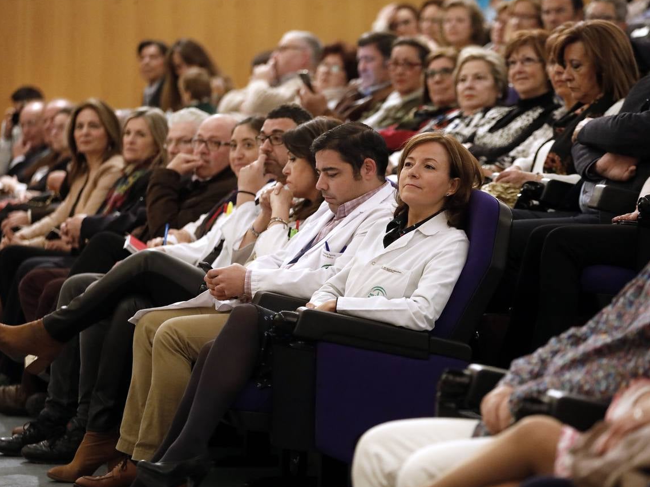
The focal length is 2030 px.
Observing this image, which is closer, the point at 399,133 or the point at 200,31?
the point at 399,133

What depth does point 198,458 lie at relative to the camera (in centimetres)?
489

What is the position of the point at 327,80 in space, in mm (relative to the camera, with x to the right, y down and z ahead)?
(15, -1040, 12941)

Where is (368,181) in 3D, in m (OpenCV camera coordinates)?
(0.13, -0.19, 6.15)

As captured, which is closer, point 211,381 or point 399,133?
point 211,381

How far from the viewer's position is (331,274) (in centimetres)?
581

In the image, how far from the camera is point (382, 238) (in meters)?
5.68

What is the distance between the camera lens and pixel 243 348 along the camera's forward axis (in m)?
5.05

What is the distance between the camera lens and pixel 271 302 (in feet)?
18.4

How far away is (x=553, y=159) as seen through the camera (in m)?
7.15

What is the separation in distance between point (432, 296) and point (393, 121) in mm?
5273

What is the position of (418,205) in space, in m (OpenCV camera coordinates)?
(0.25, -0.10, 5.44)

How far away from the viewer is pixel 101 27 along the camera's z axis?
16510mm

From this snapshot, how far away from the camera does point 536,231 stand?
5857 mm

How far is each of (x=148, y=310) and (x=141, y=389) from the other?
0.32 m

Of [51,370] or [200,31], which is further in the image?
[200,31]

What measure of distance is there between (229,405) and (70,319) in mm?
1509

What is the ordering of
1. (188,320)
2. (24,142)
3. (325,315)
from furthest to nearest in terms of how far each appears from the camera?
(24,142) → (188,320) → (325,315)

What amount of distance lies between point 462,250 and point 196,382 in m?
0.76

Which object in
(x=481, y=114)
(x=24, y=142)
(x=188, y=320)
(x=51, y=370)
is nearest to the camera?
(x=188, y=320)

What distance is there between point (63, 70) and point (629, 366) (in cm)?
1326

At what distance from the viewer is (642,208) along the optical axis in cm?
527

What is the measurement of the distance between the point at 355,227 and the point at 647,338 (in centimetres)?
232
